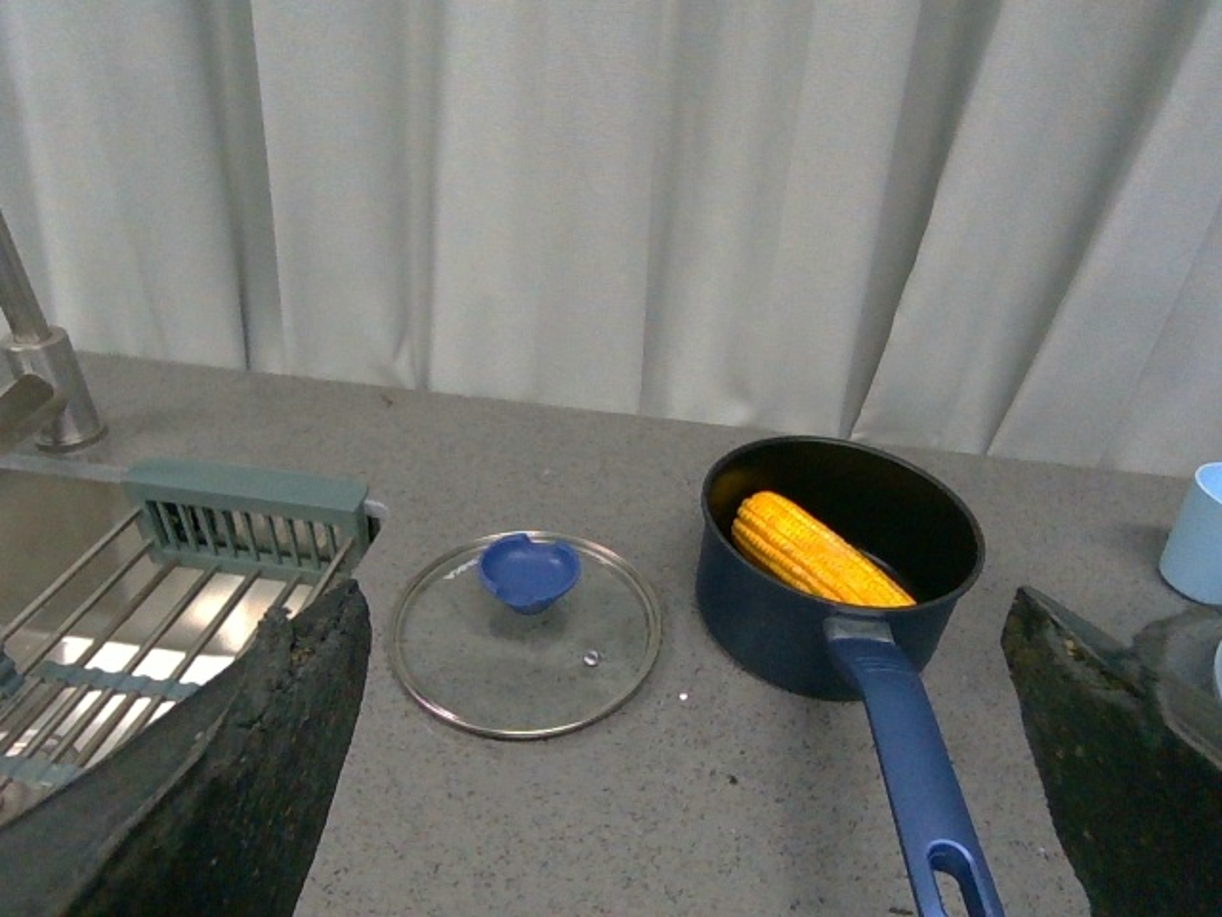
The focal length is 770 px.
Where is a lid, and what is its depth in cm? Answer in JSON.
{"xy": [503, 669], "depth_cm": 45.4}
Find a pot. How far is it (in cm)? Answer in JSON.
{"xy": [821, 648], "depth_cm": 41.5}
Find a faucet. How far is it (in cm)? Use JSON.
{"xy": [48, 402], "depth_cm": 57.9}
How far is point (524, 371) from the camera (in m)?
0.71
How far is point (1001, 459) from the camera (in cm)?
69.0
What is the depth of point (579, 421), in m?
0.70
